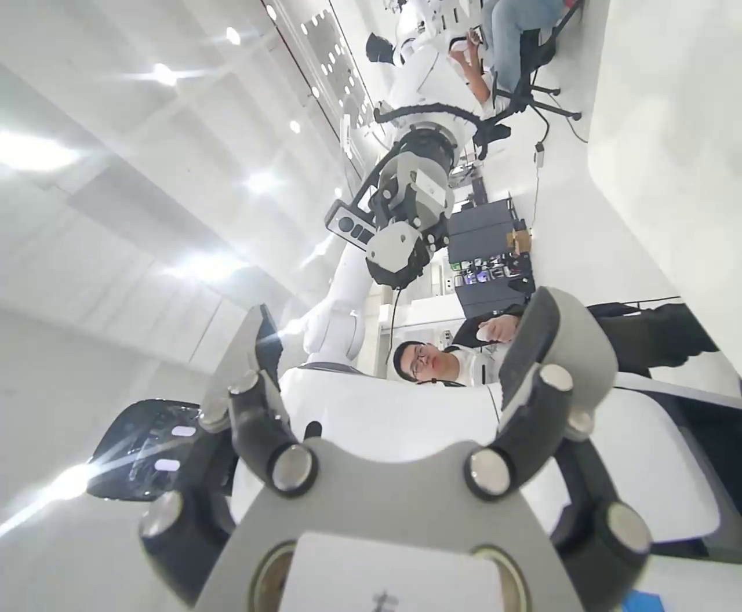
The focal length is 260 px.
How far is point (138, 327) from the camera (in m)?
3.78
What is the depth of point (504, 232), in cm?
445.3
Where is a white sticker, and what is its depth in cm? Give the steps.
Location: (336, 574)
Edge pixels: (289, 572), (498, 572)
Size in the image = 498 - 289 = 209 px
Real size ≈ 3.6 cm
Depth = focal length × real size / size in the image = 260 × 3.6 / 209 = 4.5 cm
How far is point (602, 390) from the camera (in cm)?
7.7
